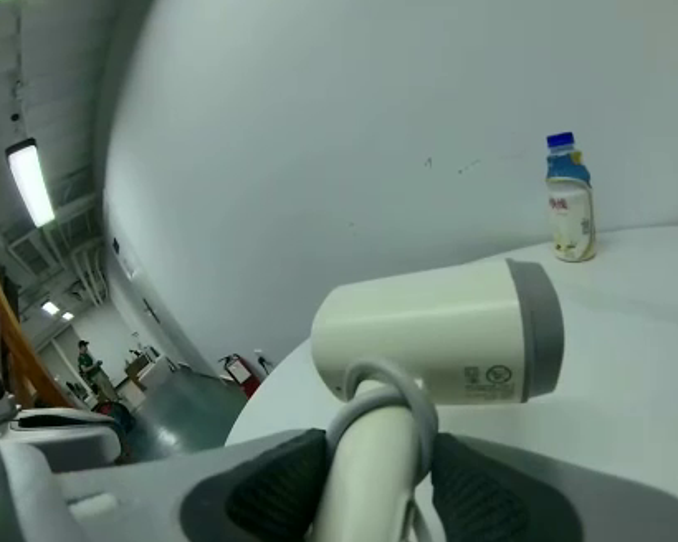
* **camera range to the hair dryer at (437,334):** 9 cm
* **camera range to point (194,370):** 305 cm
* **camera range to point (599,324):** 18 cm
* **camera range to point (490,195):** 44 cm
